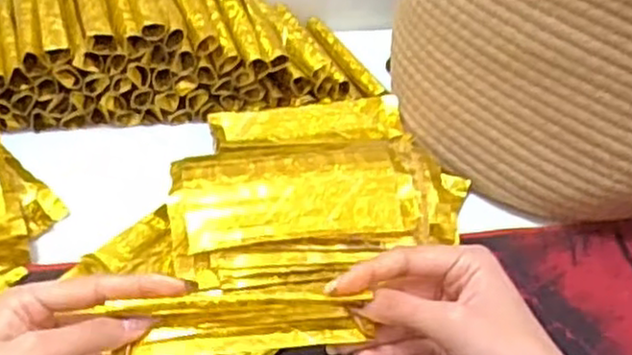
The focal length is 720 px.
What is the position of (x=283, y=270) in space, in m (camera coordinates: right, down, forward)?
(-0.019, 0.056, 0.431)

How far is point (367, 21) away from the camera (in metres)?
0.817

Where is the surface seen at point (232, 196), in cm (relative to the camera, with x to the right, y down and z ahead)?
(-5.1, 1.2, 44.1)

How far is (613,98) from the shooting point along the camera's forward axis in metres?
0.439

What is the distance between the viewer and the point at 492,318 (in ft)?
1.164

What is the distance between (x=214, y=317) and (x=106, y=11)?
0.281 m

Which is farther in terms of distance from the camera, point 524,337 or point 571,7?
point 571,7

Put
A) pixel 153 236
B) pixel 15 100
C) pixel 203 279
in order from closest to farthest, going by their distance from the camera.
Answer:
pixel 203 279 < pixel 153 236 < pixel 15 100

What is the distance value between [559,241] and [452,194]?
0.079 meters

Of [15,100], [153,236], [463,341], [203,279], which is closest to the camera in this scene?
[463,341]

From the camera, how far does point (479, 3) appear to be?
48.4 centimetres

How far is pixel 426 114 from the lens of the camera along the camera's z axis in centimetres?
54.5

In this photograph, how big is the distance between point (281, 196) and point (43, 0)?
265mm

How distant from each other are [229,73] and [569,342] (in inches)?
12.08

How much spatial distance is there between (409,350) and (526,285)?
4.52 inches

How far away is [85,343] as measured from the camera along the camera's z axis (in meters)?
0.337

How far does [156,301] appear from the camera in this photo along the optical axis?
353 millimetres

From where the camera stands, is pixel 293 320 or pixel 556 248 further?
pixel 556 248

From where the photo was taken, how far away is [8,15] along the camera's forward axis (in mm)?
566

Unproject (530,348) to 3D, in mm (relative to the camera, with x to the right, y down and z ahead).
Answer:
(103, 82, 348)

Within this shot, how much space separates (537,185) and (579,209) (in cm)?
3.2

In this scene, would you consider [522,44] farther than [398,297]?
Yes

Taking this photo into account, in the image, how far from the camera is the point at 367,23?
2.674ft
